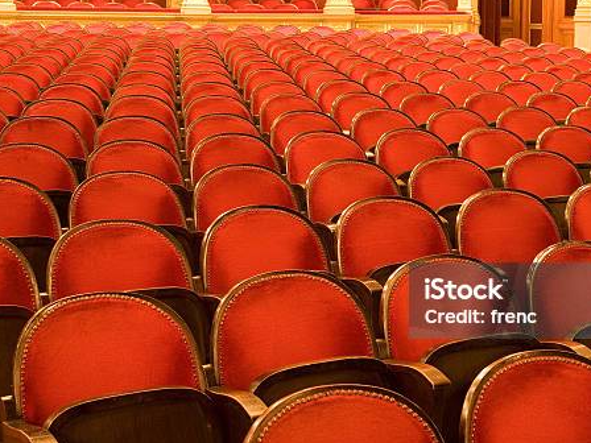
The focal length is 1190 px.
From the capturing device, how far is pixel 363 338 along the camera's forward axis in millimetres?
3075

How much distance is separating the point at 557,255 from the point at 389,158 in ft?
7.66

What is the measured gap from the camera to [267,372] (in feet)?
9.45

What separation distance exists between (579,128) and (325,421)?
4339 millimetres

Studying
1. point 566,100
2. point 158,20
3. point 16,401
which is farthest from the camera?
point 158,20

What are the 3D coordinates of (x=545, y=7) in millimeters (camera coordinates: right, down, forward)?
(4553, -3906, 21447)

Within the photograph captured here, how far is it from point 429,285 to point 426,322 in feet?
0.35

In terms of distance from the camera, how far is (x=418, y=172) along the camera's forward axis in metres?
4.98

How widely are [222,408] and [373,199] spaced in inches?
57.9

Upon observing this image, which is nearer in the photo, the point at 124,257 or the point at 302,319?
the point at 302,319

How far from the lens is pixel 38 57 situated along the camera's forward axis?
9.92 m

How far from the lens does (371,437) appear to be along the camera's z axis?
7.17 feet

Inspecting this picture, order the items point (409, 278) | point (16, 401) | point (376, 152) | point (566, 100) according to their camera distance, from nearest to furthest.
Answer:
1. point (16, 401)
2. point (409, 278)
3. point (376, 152)
4. point (566, 100)

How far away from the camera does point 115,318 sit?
2796 millimetres

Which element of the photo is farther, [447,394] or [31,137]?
[31,137]

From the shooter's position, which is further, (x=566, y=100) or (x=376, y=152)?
(x=566, y=100)

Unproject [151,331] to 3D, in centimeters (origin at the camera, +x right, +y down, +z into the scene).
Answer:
(-34, 26, 281)

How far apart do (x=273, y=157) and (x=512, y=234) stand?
1591 millimetres

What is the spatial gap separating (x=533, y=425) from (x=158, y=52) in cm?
934

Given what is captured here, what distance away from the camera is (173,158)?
532 cm

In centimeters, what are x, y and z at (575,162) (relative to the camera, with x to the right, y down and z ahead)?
(140, -29, 589)

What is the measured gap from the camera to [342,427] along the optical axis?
2168mm

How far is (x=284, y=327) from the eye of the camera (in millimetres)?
3011
